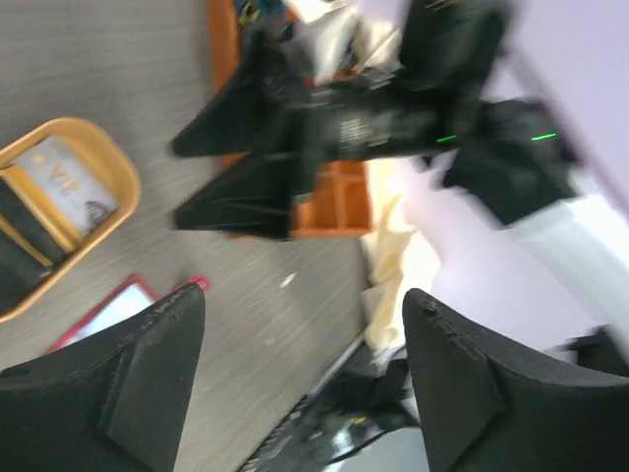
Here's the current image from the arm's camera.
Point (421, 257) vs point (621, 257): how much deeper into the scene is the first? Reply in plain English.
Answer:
Roughly 45.0 cm.
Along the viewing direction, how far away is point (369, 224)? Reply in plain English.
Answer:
Close to 68.5 cm.
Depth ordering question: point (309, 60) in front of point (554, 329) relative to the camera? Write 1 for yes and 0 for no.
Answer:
1
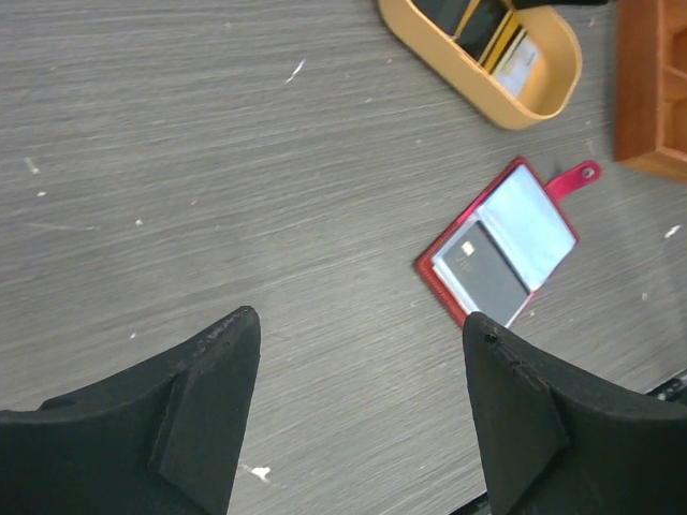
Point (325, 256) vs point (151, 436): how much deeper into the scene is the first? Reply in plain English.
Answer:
Roughly 27.5 cm.
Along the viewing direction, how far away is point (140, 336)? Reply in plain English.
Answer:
Close to 30.3 cm.
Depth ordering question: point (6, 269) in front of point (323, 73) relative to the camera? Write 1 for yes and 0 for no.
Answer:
1
